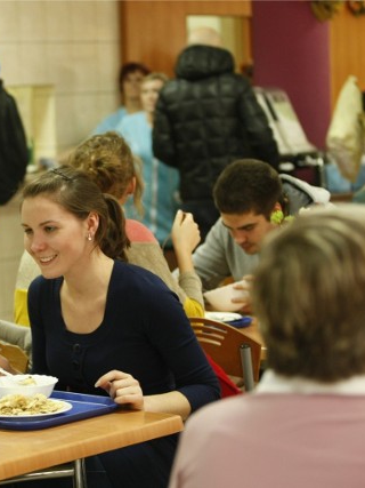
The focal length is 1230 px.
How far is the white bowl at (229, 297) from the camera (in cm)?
459.8
